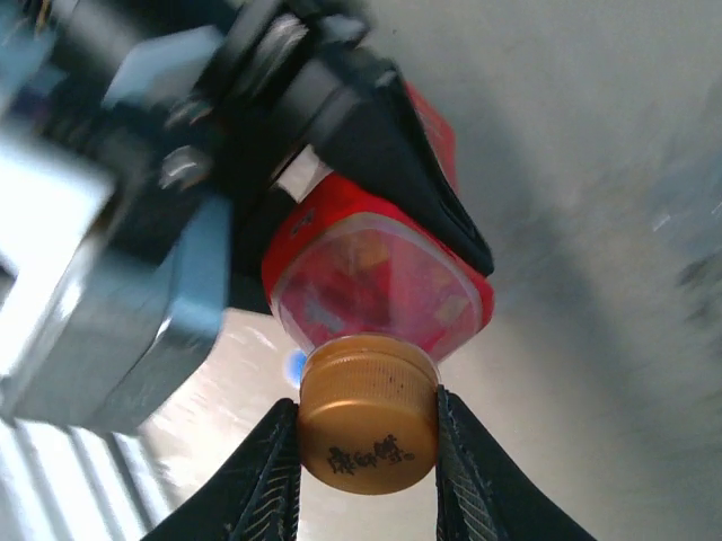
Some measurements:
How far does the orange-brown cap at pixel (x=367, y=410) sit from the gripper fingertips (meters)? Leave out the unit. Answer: 0.016
